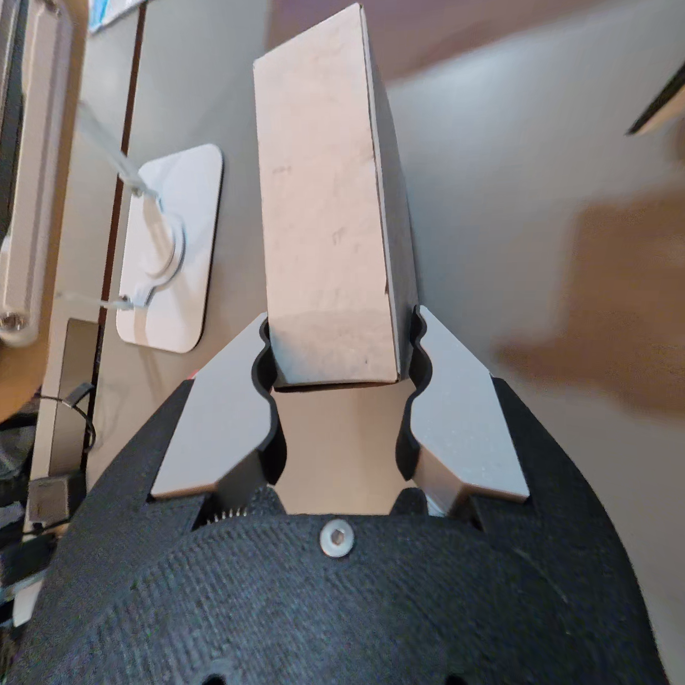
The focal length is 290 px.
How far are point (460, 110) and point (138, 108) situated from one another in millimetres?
431

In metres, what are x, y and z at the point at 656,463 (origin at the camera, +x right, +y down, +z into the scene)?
(0.157, 0.060, 0.144)

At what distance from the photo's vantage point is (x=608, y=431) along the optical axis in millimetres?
153

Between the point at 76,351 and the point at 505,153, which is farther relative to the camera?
the point at 76,351

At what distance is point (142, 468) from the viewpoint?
0.07 meters

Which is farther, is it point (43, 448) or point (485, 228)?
point (43, 448)

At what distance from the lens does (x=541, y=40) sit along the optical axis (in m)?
0.18

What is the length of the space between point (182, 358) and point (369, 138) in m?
0.30

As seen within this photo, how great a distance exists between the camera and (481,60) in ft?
0.63

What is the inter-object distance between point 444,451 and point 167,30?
57.0cm

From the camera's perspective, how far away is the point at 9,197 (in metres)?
0.17

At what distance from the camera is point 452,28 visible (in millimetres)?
202

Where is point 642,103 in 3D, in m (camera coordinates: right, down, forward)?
(0.160, -0.128, 0.153)

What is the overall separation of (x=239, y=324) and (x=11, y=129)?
183mm

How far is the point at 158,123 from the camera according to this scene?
36.3 cm

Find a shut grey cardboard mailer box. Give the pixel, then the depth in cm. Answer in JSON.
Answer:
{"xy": [326, 207], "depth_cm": 11.5}

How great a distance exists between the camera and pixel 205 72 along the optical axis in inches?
12.78

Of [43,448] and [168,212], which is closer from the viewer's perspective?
[168,212]
